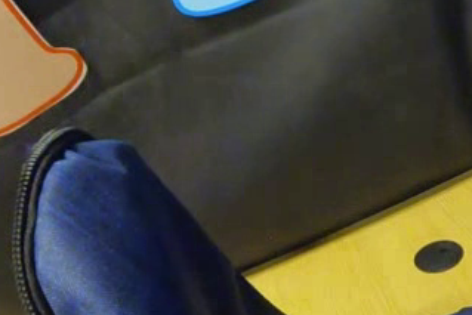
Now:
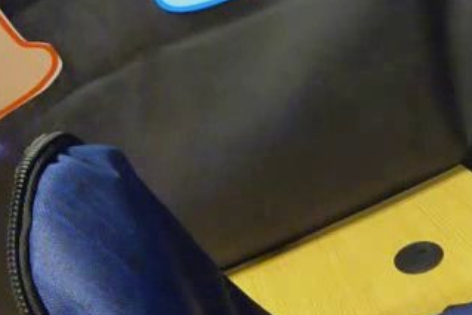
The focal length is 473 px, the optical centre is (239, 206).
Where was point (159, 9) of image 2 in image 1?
[179, 14]
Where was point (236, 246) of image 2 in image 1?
[260, 244]
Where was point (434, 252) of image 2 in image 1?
[454, 251]
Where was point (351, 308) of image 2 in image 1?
[369, 307]
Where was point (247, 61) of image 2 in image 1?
[268, 63]
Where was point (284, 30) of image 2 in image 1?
[303, 32]
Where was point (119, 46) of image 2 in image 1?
[142, 50]
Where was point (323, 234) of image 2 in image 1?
[346, 233]
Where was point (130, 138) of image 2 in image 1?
[154, 139]
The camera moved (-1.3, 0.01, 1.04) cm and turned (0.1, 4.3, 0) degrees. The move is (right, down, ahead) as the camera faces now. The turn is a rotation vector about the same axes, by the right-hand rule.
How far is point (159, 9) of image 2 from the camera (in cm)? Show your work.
In image 1: (179, 14)
Lens distortion: too large to triangulate
Depth by eye ≈ 39.0 cm
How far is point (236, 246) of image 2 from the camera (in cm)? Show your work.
In image 1: (260, 244)
Lens distortion: too large to triangulate
Depth by eye ≈ 54.4 cm
